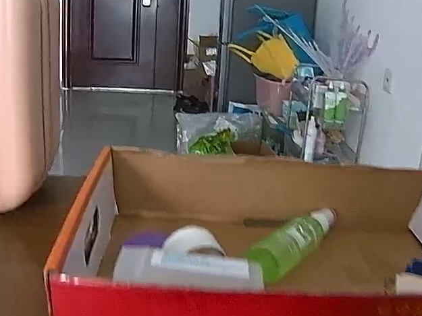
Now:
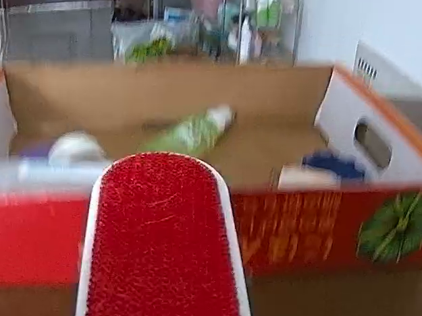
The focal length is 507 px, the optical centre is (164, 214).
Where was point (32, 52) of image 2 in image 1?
[92, 132]
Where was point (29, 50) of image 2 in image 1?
[89, 131]
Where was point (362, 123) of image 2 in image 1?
out of view
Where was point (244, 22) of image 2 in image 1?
[310, 120]
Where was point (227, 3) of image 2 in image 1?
[293, 99]
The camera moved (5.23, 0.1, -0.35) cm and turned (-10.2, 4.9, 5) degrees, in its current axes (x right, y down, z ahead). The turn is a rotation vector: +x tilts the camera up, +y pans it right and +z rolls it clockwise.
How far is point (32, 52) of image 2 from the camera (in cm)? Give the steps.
In image 1: (92, 132)
Lens distortion: too large to triangulate
Depth by eye ≈ 326.7 cm
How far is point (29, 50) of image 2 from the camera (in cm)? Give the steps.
In image 1: (89, 131)
Lens distortion: too large to triangulate
Depth by eye ≈ 330.1 cm
